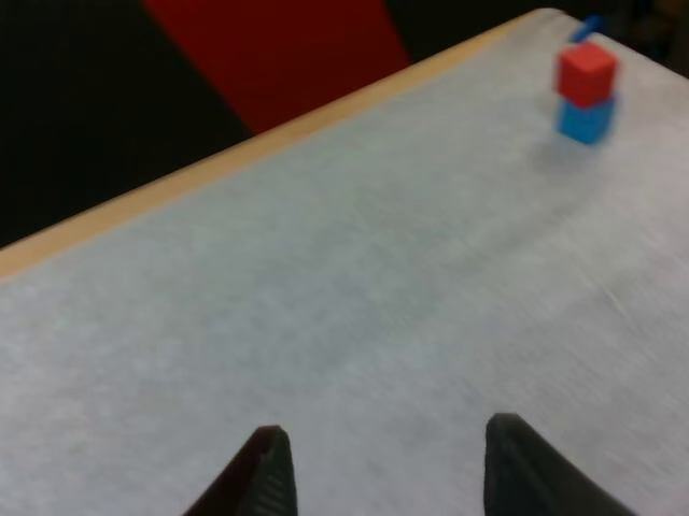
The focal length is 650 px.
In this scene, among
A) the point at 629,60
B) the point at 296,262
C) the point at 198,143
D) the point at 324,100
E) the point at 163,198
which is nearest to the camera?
the point at 296,262

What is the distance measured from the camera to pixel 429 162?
62.8 cm

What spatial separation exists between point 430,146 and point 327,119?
0.116 m

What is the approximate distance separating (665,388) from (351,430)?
218 millimetres

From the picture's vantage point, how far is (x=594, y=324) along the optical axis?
1.623 feet

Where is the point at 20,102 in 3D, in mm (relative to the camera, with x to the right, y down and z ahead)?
(-412, -205, 807)

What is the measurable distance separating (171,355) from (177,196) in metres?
0.185

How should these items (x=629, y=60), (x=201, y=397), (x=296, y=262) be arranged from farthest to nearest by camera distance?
(x=629, y=60) > (x=296, y=262) > (x=201, y=397)

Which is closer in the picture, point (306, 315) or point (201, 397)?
point (201, 397)

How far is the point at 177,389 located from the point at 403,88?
0.410 meters

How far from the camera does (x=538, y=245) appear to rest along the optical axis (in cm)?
55.0

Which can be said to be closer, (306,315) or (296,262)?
(306,315)

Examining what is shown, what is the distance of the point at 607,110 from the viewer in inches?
23.92

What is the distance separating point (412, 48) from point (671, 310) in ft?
2.520

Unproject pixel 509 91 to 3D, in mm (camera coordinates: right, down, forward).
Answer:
(160, -188, 693)

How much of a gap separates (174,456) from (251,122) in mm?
691

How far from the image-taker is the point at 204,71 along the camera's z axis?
0.933m

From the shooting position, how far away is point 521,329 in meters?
0.495

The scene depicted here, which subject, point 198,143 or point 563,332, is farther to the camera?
point 198,143

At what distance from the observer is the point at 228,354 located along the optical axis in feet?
1.639

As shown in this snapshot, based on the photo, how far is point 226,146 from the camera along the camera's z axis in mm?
1036

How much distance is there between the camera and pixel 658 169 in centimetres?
60.0

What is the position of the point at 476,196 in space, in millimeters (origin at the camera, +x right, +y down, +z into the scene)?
(107, -67, 594)
